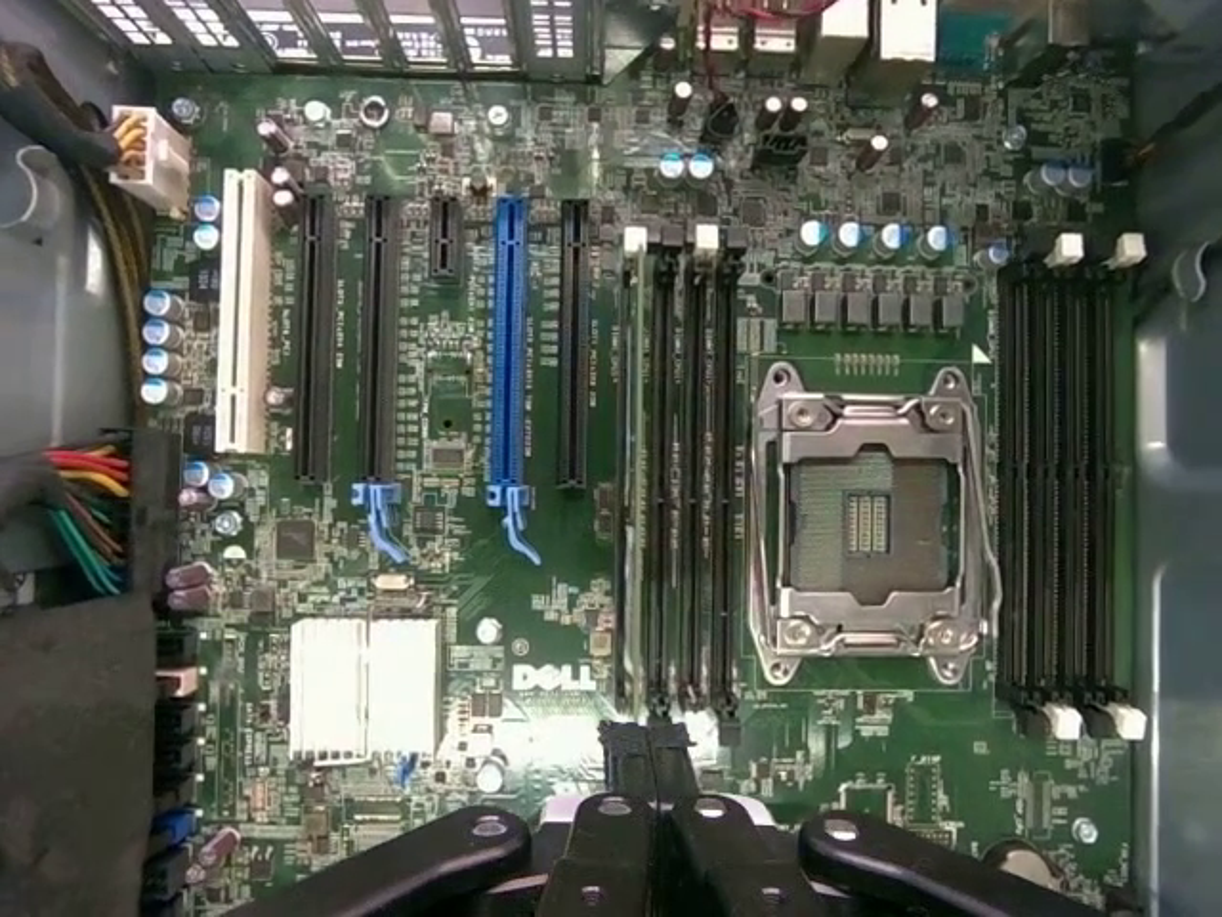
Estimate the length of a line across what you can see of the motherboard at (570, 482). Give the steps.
True size: about 30.9 cm
Edge pixels: (183, 487), (1126, 475)
Apparent size = sqrt((1126 - 183)^2 + (487 - 475)^2) = 943 px
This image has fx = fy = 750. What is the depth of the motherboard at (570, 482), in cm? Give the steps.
Depth = focal length * true size / apparent size = 750 * 30.9 / 943 = 24.6 cm
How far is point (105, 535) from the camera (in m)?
0.21
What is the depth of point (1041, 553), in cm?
24.6
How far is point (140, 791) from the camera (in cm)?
20.9
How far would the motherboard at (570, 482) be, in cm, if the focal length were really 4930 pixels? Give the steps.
Depth = focal length * true size / apparent size = 4930 * 30.9 / 943 = 161.5 cm
